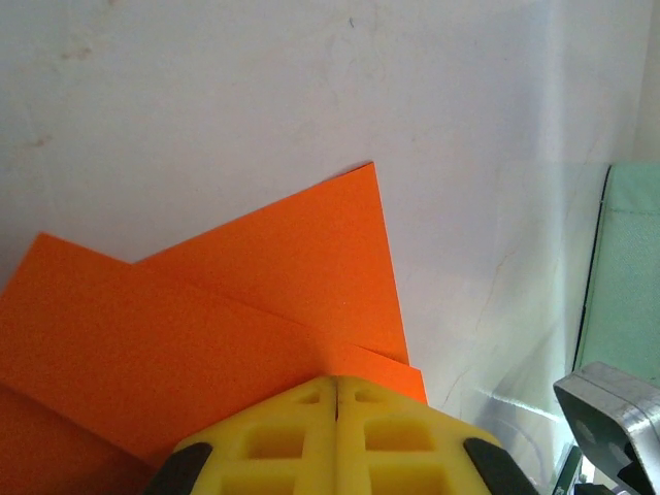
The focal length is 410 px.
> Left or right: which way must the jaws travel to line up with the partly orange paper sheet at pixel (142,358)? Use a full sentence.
Measured against the claw, the partly orange paper sheet at pixel (142,358) lies left.
